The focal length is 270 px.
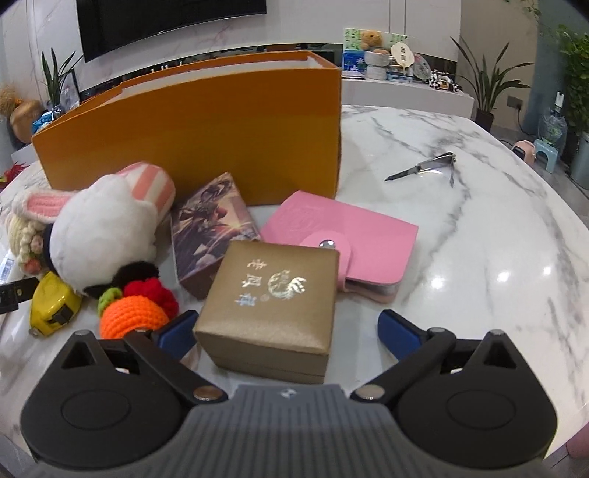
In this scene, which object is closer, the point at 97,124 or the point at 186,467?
the point at 186,467

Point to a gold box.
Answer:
(270, 305)

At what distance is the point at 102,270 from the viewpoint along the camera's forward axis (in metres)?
0.132

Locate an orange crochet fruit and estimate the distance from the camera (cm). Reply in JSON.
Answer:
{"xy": [133, 320], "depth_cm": 11.1}

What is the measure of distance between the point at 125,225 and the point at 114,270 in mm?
28

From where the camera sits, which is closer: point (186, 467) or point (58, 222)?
point (186, 467)

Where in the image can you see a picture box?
[209, 228]

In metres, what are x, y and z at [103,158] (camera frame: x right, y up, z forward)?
(-0.173, 0.079, 0.196)

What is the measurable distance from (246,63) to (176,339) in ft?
1.356

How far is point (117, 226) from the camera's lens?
0.138 meters

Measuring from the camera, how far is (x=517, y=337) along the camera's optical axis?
0.444 ft

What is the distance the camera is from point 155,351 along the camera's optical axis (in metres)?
0.072

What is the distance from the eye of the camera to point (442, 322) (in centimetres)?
15.3

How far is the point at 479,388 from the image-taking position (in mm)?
49

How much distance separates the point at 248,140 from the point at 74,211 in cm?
14.1

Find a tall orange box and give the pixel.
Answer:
(206,139)

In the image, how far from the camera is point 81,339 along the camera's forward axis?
68 mm

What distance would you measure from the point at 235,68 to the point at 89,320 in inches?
15.70

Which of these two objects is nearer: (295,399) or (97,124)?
(295,399)

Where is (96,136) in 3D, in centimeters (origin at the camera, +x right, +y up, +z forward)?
(-17.4, 9.6, 18.2)

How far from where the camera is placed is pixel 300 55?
1.135 ft
